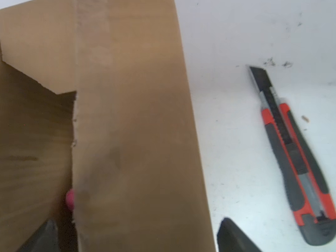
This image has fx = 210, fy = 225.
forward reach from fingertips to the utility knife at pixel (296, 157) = 5 inches
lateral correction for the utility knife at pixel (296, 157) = right
